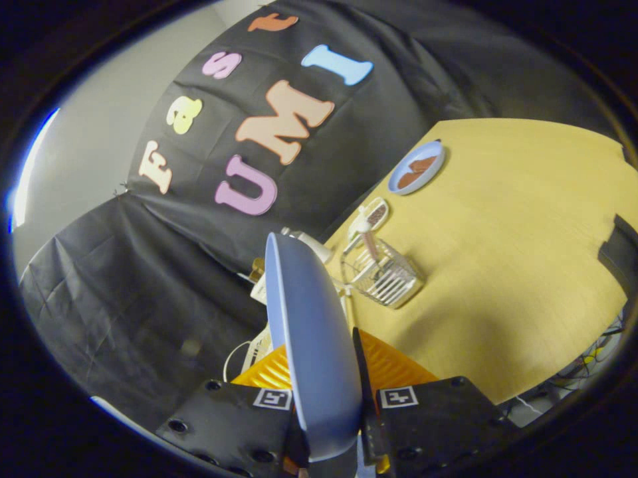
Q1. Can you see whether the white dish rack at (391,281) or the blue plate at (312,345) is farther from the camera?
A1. the white dish rack

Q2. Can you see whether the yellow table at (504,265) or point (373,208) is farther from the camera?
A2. point (373,208)

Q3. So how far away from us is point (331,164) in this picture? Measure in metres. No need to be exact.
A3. 0.90 metres

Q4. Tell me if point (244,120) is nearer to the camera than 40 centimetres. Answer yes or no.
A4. no

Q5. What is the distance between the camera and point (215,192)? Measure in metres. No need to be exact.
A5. 1.03 metres

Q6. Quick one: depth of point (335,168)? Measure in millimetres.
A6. 912 millimetres

